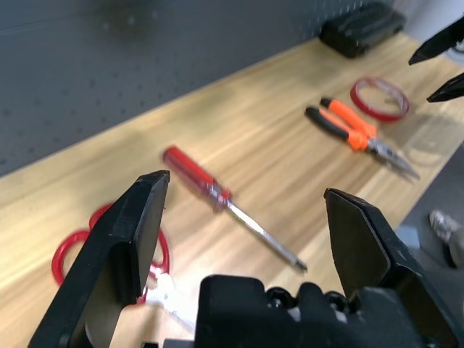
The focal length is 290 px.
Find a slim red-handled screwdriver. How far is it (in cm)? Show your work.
Pixel: (196, 177)
Edge pixels: (167, 149), (293, 266)
Size in the image = √((293 − 167)² + (266 − 149)²) = 172 px
Physical size ≈ 16.4 cm
Depth = focal length × physical size ÷ size in the image = 290 × 16.4 ÷ 172 = 27.7 cm
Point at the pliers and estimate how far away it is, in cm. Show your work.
Pixel: (357, 132)
Edge pixels: (322, 109), (416, 171)
Size in the image = √((416 − 322)² + (171 − 109)²) = 113 px
Physical size ≈ 13.7 cm
Depth = focal length × physical size ÷ size in the image = 290 × 13.7 ÷ 113 = 35.2 cm
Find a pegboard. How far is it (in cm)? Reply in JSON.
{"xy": [88, 64], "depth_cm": 25.6}
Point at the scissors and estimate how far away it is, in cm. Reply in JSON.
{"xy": [164, 295], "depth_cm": 23.1}
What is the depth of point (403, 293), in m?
0.076
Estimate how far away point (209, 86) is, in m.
0.396
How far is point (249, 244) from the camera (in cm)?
26.5
